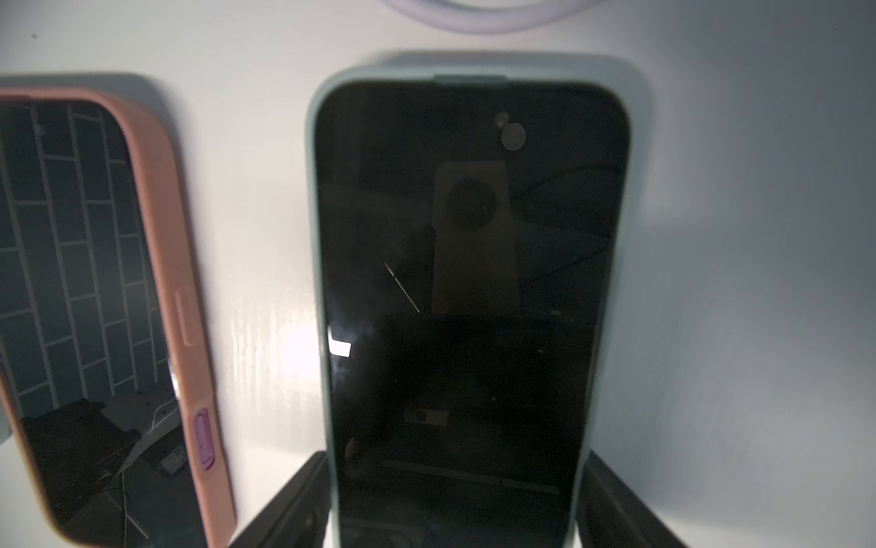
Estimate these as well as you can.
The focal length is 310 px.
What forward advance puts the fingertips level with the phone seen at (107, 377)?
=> 1.2 cm
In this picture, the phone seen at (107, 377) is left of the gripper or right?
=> Left
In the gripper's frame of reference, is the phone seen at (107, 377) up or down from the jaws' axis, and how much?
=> Up: 1.8 cm
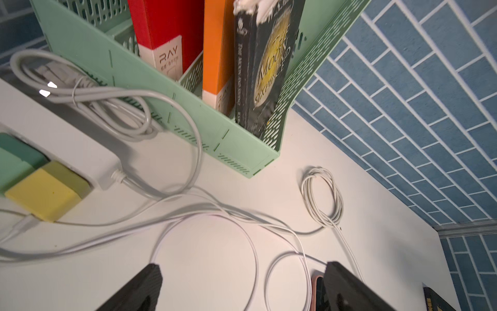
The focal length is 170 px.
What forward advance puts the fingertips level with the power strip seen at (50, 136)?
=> 9.8 cm
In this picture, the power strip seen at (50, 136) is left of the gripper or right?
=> Left
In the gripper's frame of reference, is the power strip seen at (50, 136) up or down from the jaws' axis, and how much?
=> Up: 3.3 cm
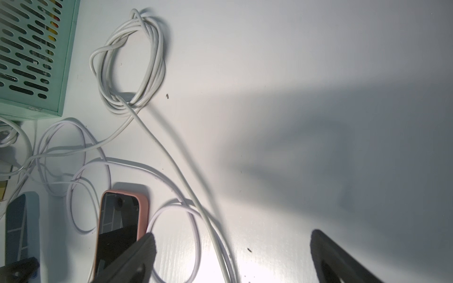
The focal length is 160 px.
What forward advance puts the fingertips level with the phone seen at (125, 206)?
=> 7.3 cm
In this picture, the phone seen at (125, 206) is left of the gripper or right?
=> Left
